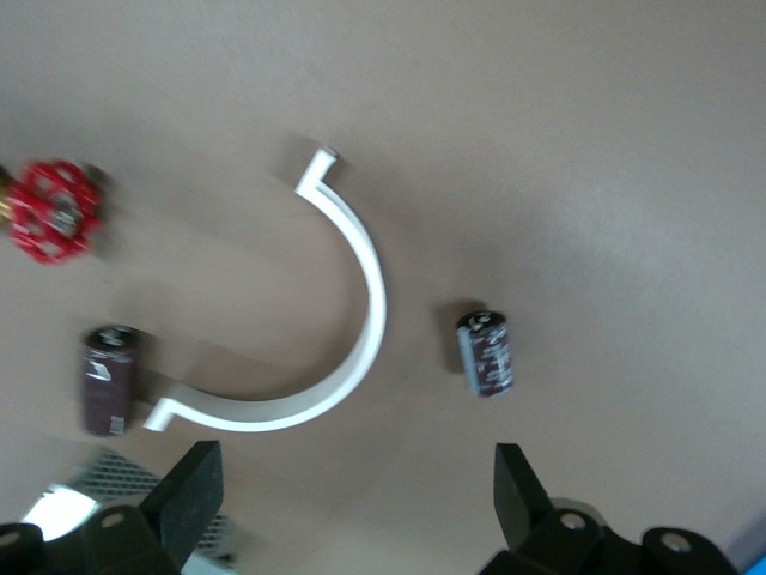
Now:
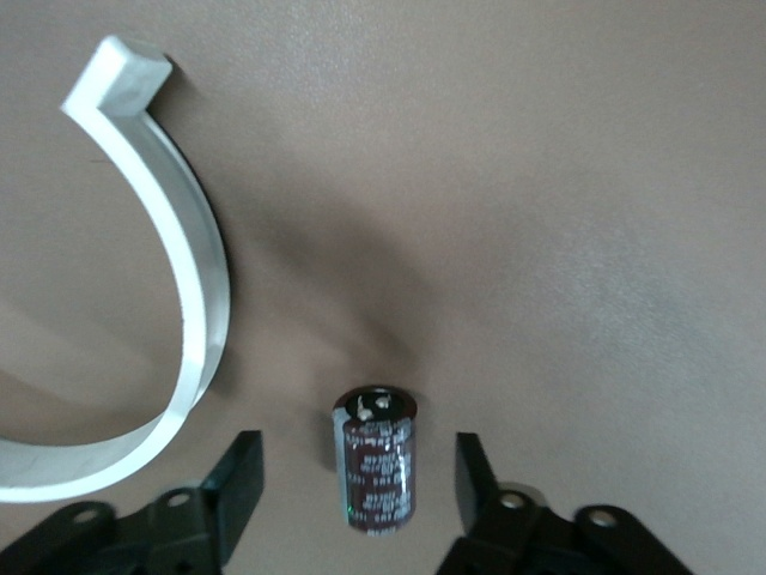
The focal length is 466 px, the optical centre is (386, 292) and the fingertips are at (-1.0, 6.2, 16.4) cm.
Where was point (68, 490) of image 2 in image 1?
[305, 416]
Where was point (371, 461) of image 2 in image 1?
[487, 351]
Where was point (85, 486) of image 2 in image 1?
[315, 412]
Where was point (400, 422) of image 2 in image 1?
[499, 325]
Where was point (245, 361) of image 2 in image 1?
[395, 313]
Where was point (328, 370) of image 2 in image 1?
[444, 309]
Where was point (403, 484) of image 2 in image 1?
[508, 361]
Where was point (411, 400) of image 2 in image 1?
[499, 314]
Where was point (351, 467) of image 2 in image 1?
[476, 358]
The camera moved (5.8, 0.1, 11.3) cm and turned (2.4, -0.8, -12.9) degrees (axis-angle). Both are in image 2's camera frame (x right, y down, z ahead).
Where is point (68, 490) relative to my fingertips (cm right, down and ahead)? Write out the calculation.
Match in image 1: (305, 416)
Lens distortion: small
Corrected for the turn = (305, 416) rotated by (-2.4, 0.8, 12.9) degrees = (283, 416)
Parallax in x = 283 - 68 = 215 px
Pixels from centre = 283 - 386 = -103 px
Depth = (focal length · move right - pixels from centre · move ahead) / parallax = (466 · 5.8 - (-103) · 11.3) / 215 = (2702.8 - (-1163.9)) / 215 = 3866.7 / 215 = 18.0 cm
Right of the camera ≈ -12.5 cm
Down from the camera ≈ 7.7 cm
From the fingertips = (right, down, depth) - fingertips = (-12.5, 7.7, 18.0) - (-1.0, 6.2, 16.4) = (-11.5, 1.5, 1.6) cm
Between the fingers? no
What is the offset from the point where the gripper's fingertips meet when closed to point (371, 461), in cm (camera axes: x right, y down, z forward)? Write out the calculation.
Match in image 1: (487, 351)
Lens distortion: small
Corrected for the turn = (487, 351) rotated by (-2.4, 0.8, 12.9) degrees = (476, 393)
Parallax in x = 476 - 371 = 105 px
Pixels from centre = 476 - 386 = 90 px
Depth = (focal length · move right - pixels from centre · move ahead) / parallax = (466 · 5.8 - 90 · 11.3) / 105 = (2702.8 - 1017) / 105 = 1685.8 / 105 = 16.1 cm
Right of the camera = (x - centre x) · depth / focal length = (371 - 386) · 16.1 / 466 = -0.5 cm
Down from the camera = (y - centre y) · depth / focal length = (461 - 292) · 16.1 / 466 = 5.8 cm
From the fingertips = (right, down, depth) - fingertips = (-0.5, 5.8, 16.1) - (-1.0, 6.2, 16.4) = (0.5, -0.4, -0.3) cm
Between the fingers? yes
